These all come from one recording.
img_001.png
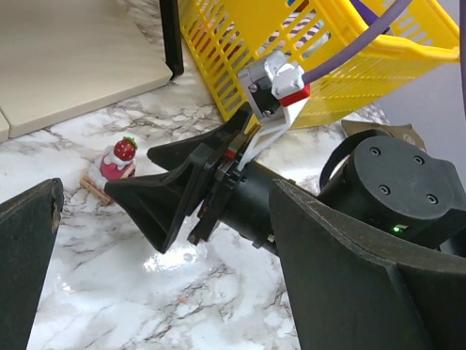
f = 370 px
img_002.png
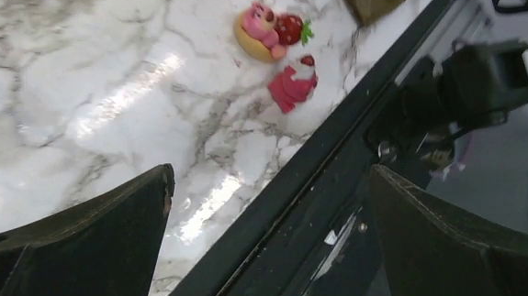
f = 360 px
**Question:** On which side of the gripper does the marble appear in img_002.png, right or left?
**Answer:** left

